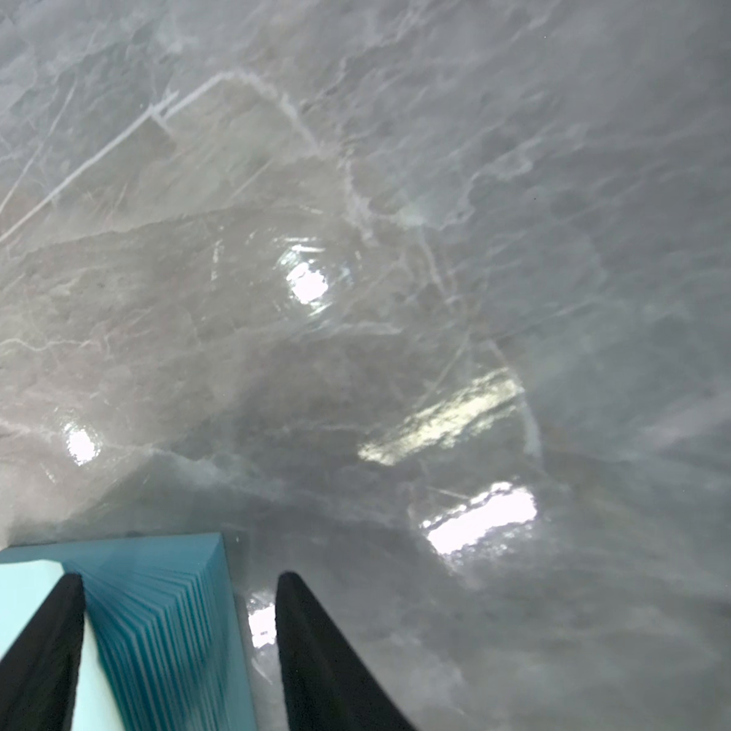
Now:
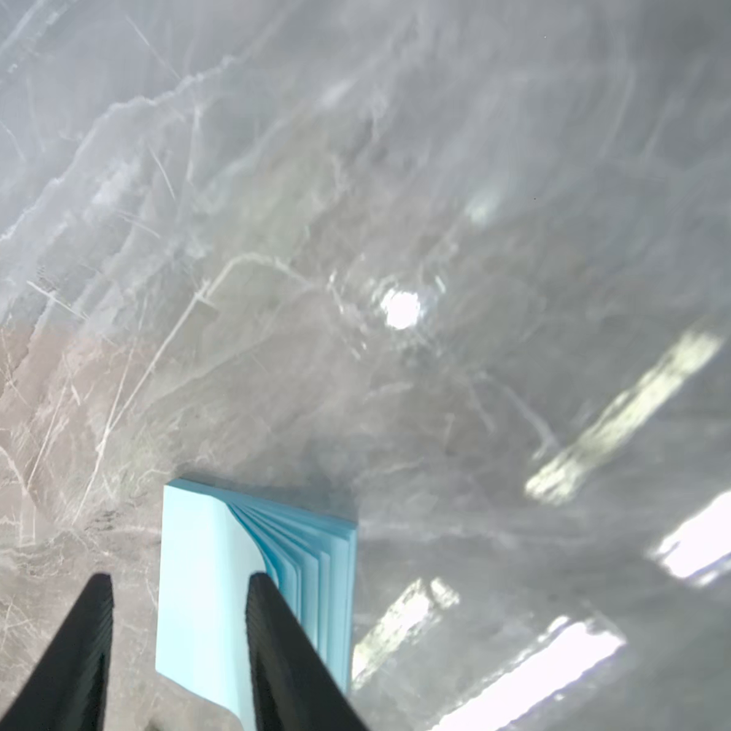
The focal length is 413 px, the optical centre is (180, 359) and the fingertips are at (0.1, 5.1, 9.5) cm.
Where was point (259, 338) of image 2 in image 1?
[221, 203]
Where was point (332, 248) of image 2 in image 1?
[368, 106]
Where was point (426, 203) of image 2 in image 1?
[517, 86]
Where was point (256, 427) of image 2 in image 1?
[178, 324]
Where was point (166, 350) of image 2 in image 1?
[82, 176]
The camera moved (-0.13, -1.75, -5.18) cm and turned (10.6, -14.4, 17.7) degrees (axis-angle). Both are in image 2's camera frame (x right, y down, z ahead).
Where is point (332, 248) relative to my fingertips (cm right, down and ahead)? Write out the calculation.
Match in image 1: (368, 106)
Lens distortion: small
Corrected for the turn = (368, 106) rotated by (-10.6, 14.4, -17.7) degrees = (398, 117)
Shift in y = 117 - 248 = -131 px
Pixels from centre = 117 - 359 = -242 px
Depth = (focal length * move down - pixels from centre * move ahead) / shift = (413 * (-1.75) - (-242) * (-5.18)) / (-131) = (-722.75 - 1253.56) / (-131) = -1976.31 / (-131) = 15.1 cm
Right of the camera ≈ 5.5 cm
Down from the camera ≈ -3.8 cm
From the fingertips = (right, down, depth) - fingertips = (5.5, -3.8, 15.1) - (0.1, 5.1, 9.5) = (5.4, -8.9, 5.6) cm
Between the fingers? no
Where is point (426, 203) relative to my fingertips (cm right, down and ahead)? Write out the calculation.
Match in image 1: (517, 86)
Lens distortion: small
Corrected for the turn = (517, 86) rotated by (-10.6, 14.4, -17.7) degrees = (558, 27)
Shift in y = 27 - 203 = -176 px
Pixels from centre = 27 - 359 = -332 px
Depth = (focal length * move down - pixels from centre * move ahead) / shift = (413 * (-1.75) - (-332) * (-5.18)) / (-176) = (-722.75 - 1719.76) / (-176) = -2442.51 / (-176) = 13.9 cm
Right of the camera ≈ 8.3 cm
Down from the camera ≈ -4.9 cm
From the fingertips = (right, down, depth) - fingertips = (8.3, -4.9, 13.9) - (0.1, 5.1, 9.5) = (8.2, -10.0, 4.4) cm
Between the fingers? no
